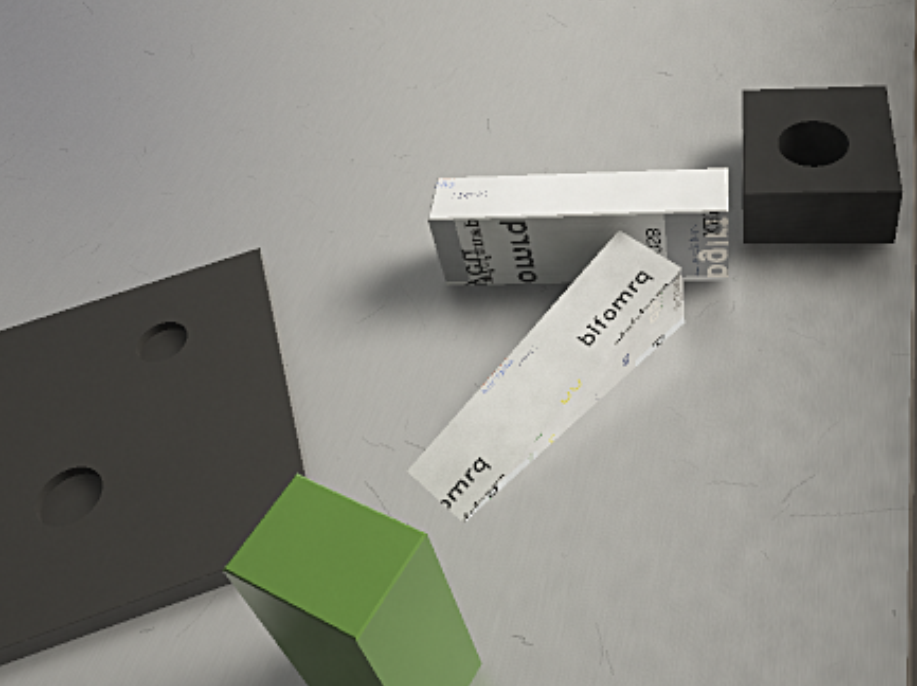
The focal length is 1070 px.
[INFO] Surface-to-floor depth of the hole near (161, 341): 6 mm
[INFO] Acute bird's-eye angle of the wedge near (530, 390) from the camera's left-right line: 41 degrees
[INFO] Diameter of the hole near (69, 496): 32 mm
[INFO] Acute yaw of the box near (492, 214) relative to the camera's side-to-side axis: 8 degrees
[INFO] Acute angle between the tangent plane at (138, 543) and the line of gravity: 90 degrees
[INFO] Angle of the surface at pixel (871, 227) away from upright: 0 degrees
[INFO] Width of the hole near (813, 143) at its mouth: 36 mm
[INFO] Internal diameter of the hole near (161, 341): 27 mm
